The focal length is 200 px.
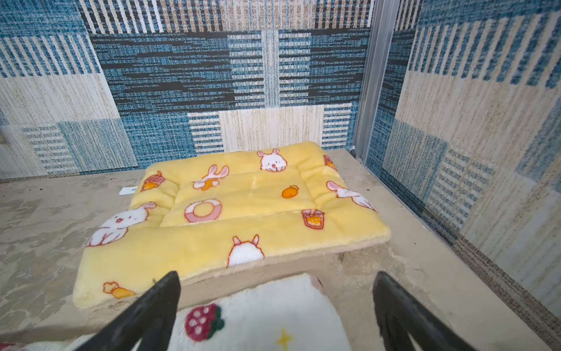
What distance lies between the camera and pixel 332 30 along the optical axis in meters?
0.41

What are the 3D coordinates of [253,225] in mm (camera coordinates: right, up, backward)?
(-30, -61, -249)

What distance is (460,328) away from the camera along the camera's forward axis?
0.614ft

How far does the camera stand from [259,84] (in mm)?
443

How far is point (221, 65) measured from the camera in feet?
1.37

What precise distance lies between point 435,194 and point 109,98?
2.155ft

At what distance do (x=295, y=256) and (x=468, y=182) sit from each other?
0.878 feet

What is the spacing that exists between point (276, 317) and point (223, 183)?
225 mm

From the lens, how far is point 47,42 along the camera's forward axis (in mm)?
362

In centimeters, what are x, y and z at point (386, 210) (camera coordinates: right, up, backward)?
(17.9, -5.6, -32.3)

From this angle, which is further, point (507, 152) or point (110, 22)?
point (110, 22)

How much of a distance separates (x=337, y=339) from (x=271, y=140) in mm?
404

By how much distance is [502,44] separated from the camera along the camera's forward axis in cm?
22.6

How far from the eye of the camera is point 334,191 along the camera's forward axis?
314 mm

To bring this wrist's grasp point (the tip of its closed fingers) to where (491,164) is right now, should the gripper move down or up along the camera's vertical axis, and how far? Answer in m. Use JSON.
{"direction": "up", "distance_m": 0.062}

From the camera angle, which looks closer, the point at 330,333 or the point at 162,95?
the point at 330,333

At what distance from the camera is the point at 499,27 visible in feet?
0.74

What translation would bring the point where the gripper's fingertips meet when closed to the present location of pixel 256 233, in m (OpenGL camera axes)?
(-0.026, -0.016, -0.144)

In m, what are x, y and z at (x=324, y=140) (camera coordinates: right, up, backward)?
(0.125, 0.083, -0.522)

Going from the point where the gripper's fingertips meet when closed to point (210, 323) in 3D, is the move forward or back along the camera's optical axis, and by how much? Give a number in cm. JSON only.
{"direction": "forward", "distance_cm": 7.4}

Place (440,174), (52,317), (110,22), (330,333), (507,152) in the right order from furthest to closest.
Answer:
(110,22), (440,174), (507,152), (52,317), (330,333)

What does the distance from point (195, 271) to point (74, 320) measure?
12.6 centimetres

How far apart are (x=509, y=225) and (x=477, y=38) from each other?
0.22m

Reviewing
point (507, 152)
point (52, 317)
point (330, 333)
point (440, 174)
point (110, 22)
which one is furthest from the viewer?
point (110, 22)

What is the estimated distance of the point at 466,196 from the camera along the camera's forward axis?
0.936 feet

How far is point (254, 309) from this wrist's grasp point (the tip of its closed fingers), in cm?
10.4

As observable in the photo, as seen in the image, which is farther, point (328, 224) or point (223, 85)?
point (223, 85)
